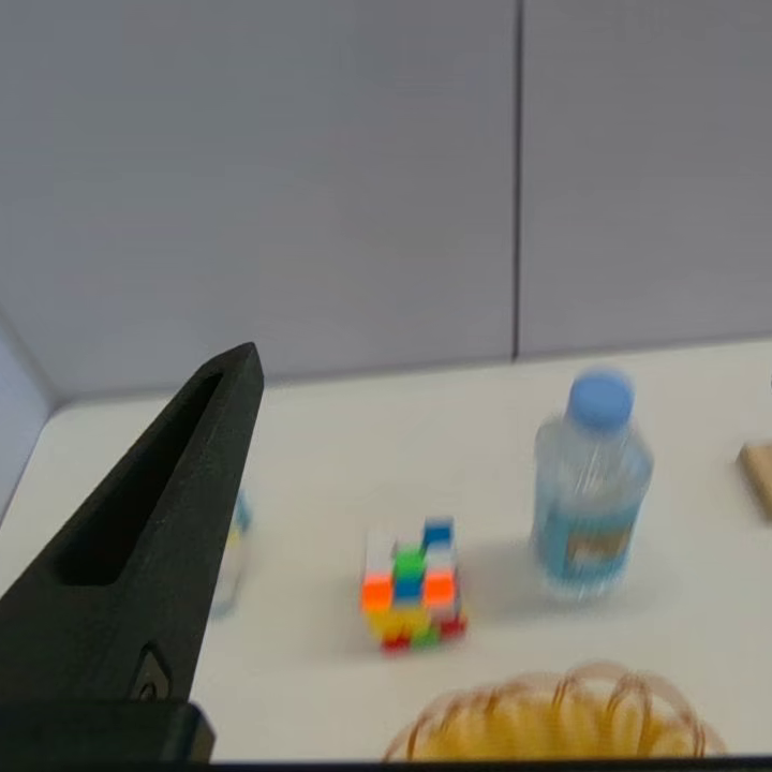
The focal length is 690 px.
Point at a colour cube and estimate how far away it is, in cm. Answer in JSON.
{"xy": [410, 582], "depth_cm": 41.5}
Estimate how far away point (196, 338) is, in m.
0.575
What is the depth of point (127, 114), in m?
0.433
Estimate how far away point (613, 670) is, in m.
0.431
